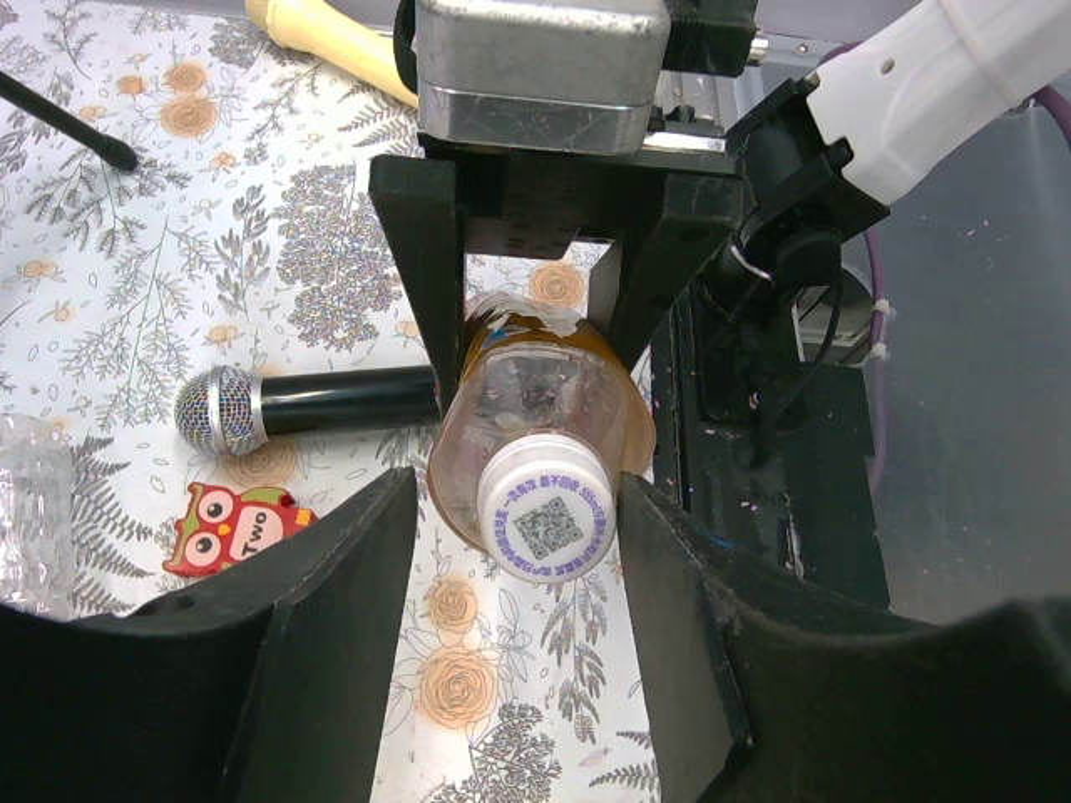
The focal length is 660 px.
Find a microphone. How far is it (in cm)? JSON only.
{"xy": [228, 409], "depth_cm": 34.3}
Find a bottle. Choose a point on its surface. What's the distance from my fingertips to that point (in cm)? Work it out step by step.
Where the fingertips would meet: at (516, 487), depth ≈ 14.9 cm
Bottle: at (548, 419), depth ≈ 16.6 cm
Forward = object depth − fingertip depth = 16.6 − 14.9 = 1.7 cm
Right of the fingertips ≈ 0.8 cm
Down from the fingertips ≈ -1.5 cm
Distance = √(forward² + right² + down²) = √(1.7² + 0.8² + (-1.5)²) = 2.4 cm
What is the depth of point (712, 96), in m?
0.55
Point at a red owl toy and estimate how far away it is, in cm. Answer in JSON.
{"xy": [225, 527], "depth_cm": 34.6}
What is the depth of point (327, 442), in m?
0.39
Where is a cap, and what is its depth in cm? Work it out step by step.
Location: (544, 497)
Edge pixels: (546, 434), (546, 583)
Size in the image = 583 − 434 = 149 px
Actual size ≈ 3.3 cm
Depth = focal length × actual size / size in the image = 660 × 3.3 / 149 = 14.6 cm
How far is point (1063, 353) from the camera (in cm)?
47.3
